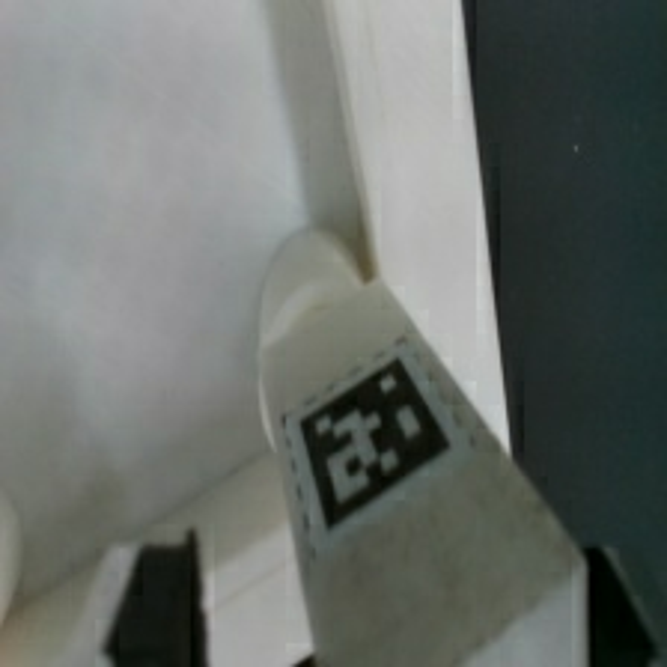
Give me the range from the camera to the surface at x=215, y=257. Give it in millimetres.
137 millimetres
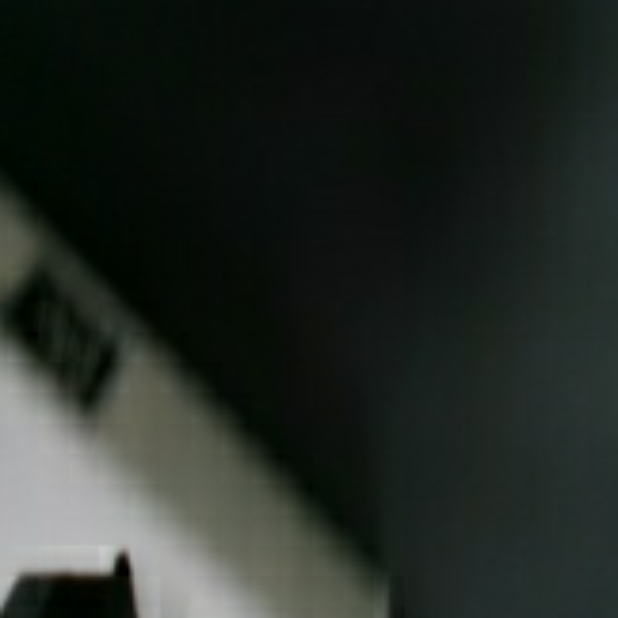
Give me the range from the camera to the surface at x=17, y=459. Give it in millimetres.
150 millimetres
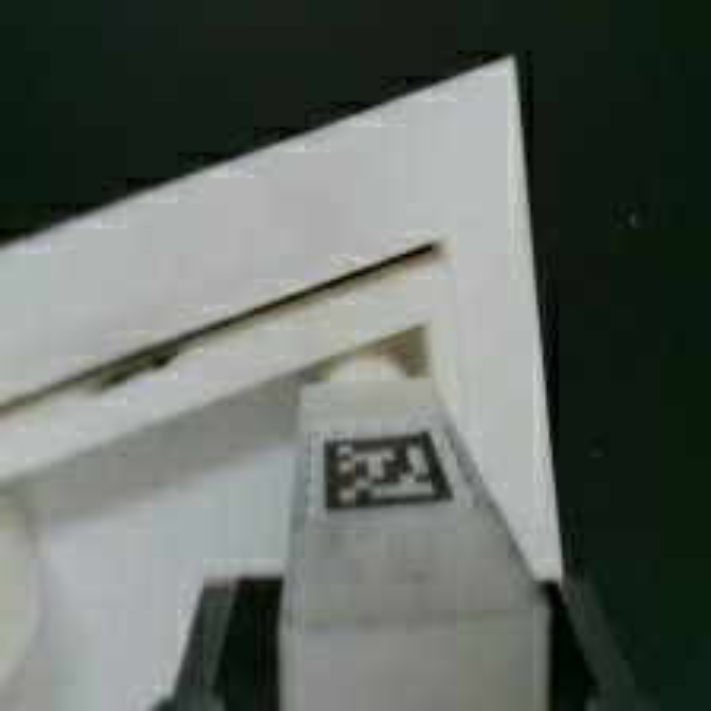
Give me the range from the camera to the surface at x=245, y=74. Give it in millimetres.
145 millimetres
